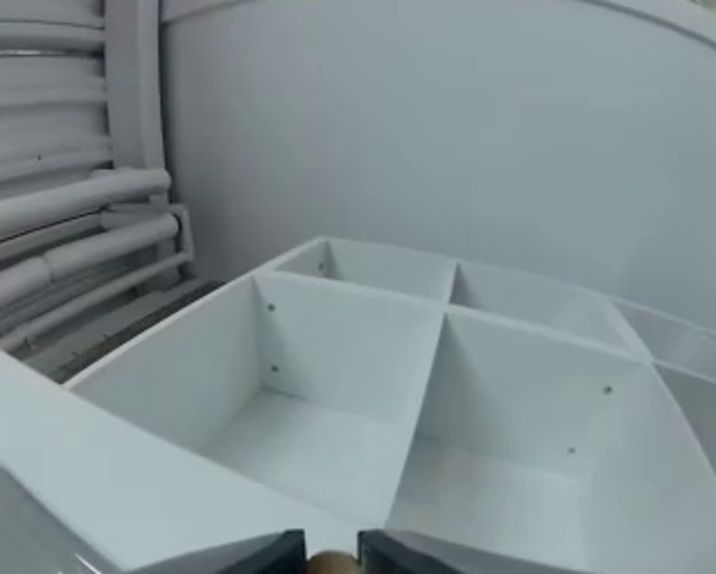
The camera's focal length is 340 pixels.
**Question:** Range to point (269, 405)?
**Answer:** 59.7 centimeters.

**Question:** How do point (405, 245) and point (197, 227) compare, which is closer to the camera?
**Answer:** Point (405, 245).

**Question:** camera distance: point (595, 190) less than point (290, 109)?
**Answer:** Yes.

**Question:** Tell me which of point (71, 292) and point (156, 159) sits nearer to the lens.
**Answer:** Point (71, 292).

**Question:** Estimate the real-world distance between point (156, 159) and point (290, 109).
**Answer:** 57.2 centimeters.

